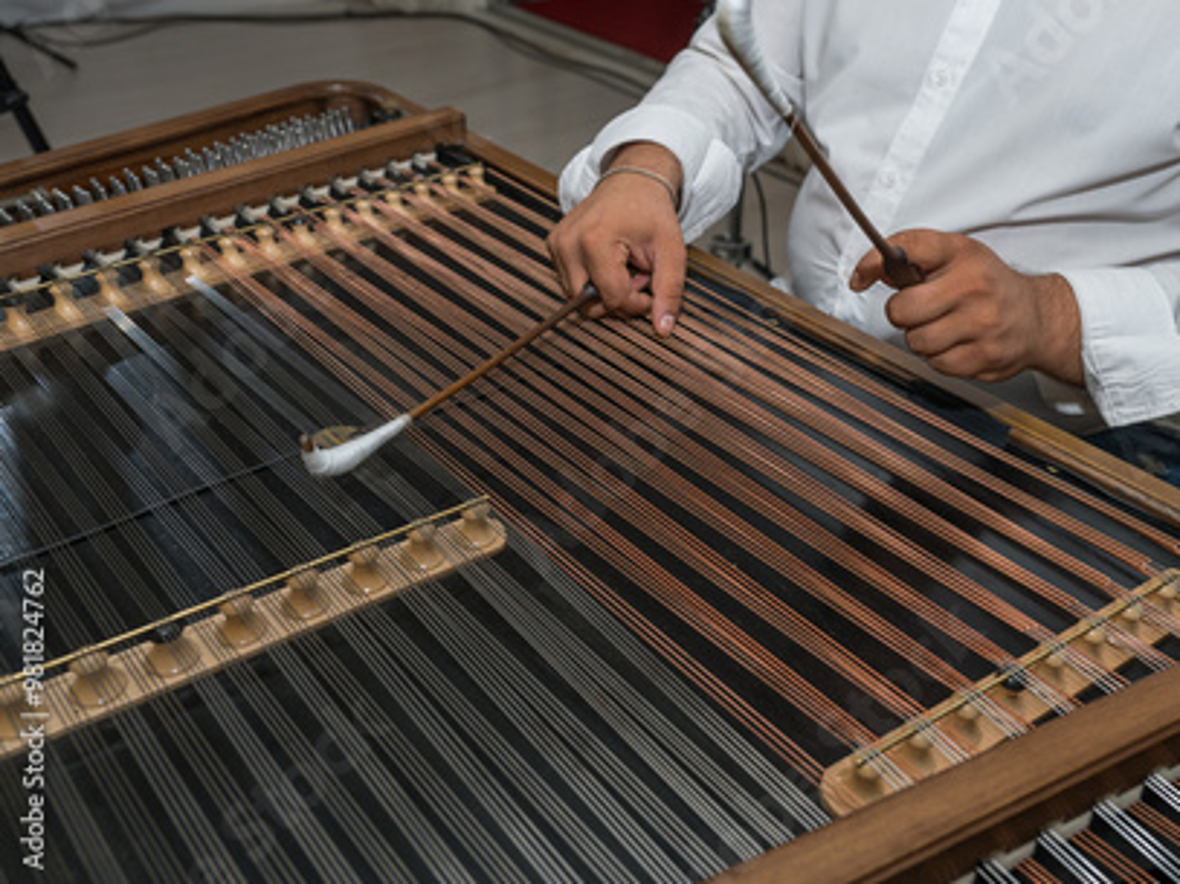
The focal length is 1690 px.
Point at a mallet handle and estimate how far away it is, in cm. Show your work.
Location: (505, 352)
Opposite edges: (413, 418), (595, 291)
Span in pixels = sqrt((595 - 413)**2 + (418 - 291)**2) = 222 px
True span ~ 14.9 cm
Distance from the camera = focal length * true span / span in pixels = 1690 * 14.9 / 222 = 113.4 cm
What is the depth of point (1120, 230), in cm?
128.6
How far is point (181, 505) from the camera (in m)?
0.989
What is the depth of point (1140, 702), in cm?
82.9
